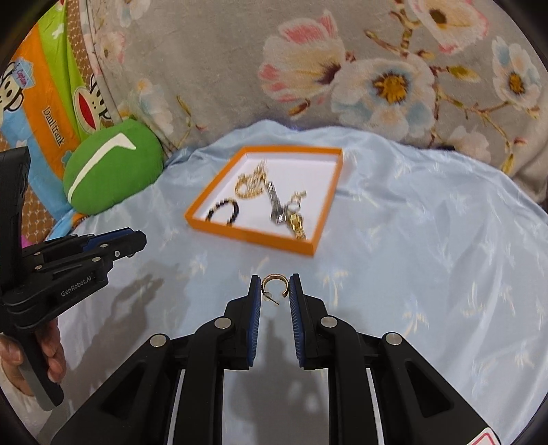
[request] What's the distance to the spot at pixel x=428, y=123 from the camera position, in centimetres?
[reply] 31.0 centimetres
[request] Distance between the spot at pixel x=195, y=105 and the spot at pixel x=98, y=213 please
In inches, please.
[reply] 15.9 inches
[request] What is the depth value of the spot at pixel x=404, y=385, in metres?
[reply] 0.043 metres
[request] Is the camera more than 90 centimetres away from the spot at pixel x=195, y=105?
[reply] No
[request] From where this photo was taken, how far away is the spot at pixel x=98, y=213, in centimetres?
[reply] 44.7 centimetres
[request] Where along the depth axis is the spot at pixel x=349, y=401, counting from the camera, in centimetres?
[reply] 4.2 centimetres
